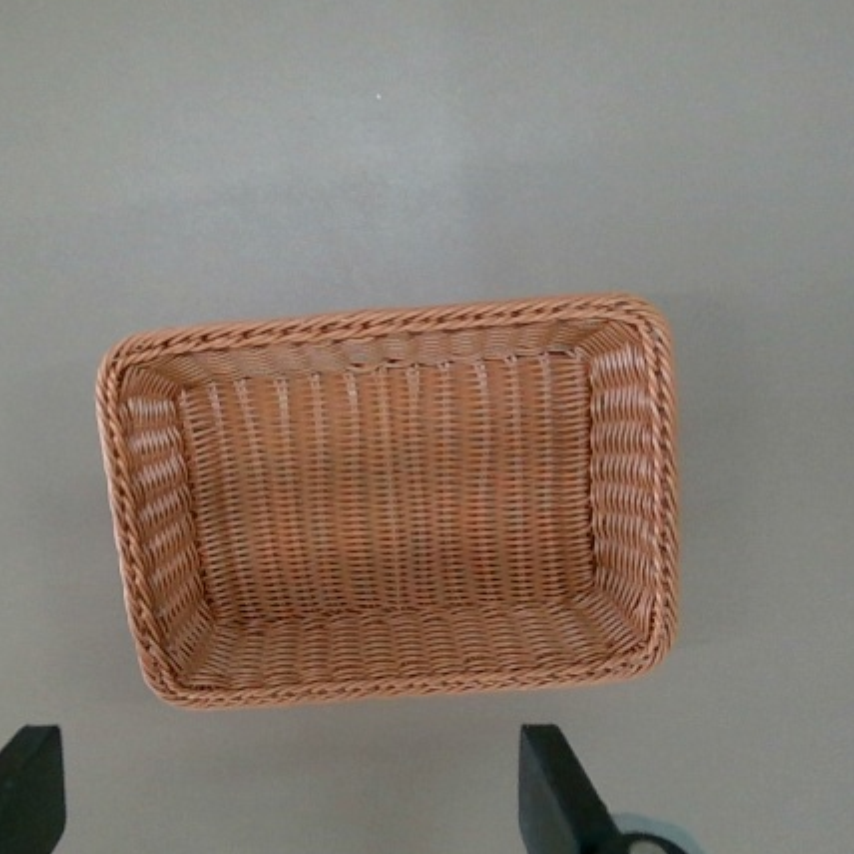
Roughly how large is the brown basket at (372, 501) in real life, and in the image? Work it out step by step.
Actual size ≈ 33.7 cm
Edge pixels: (114, 524), (676, 483)
Size in the image = sqrt((676 - 114)^2 + (524 - 483)^2) = 563 px
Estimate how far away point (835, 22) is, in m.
0.471
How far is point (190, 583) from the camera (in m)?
0.526
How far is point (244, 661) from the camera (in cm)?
51.8
